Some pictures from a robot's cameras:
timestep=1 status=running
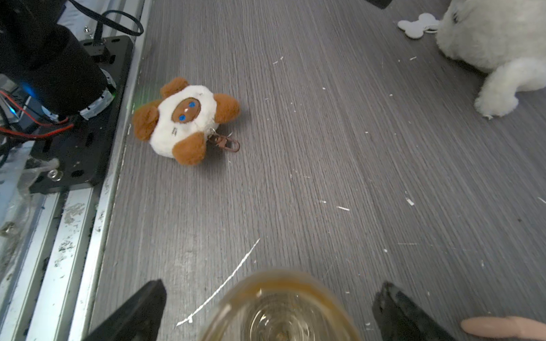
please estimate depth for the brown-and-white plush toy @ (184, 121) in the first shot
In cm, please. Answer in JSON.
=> {"result_cm": 19.5}
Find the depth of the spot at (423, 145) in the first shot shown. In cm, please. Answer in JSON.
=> {"result_cm": 21.3}
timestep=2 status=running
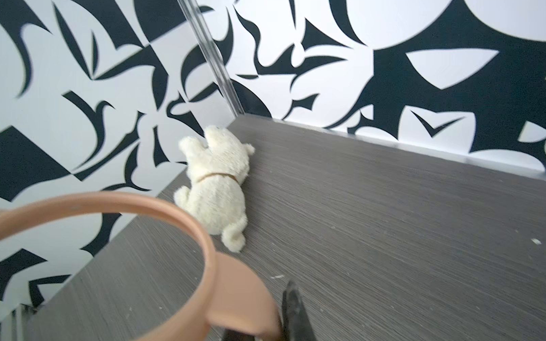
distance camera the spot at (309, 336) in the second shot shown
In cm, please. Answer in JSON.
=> {"result_cm": 6.9}
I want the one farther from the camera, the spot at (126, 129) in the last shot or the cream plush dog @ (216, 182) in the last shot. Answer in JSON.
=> {"result": "spot at (126, 129) in the last shot"}
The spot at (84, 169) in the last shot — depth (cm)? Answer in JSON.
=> {"result_cm": 56.3}
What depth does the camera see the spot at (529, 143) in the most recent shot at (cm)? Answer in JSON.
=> {"result_cm": 34.7}
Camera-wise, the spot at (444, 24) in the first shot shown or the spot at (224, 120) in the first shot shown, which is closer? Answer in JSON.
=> {"result": "spot at (224, 120) in the first shot shown"}
